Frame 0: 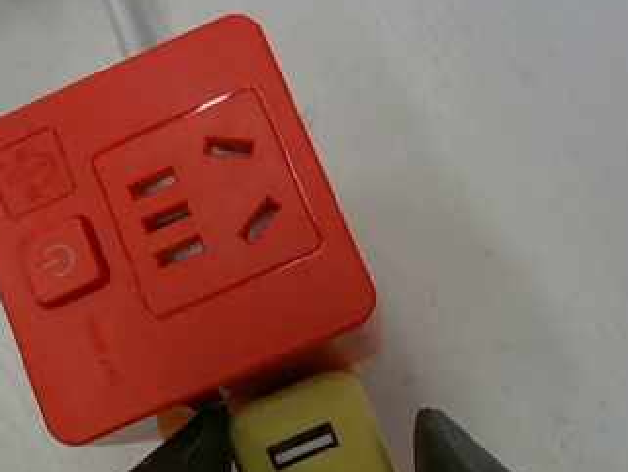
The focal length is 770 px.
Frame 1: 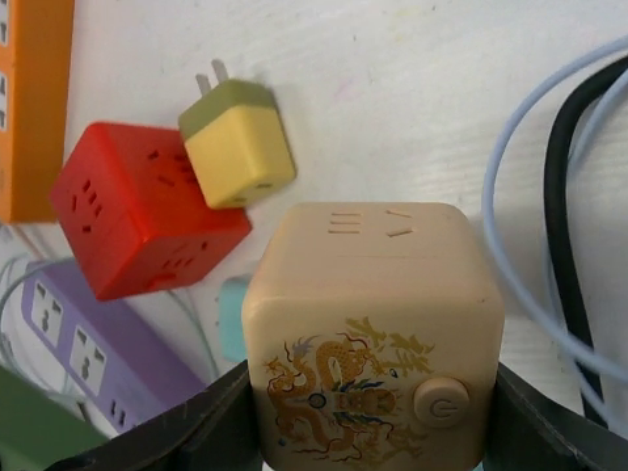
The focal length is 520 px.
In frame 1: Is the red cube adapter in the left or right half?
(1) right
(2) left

(2) left

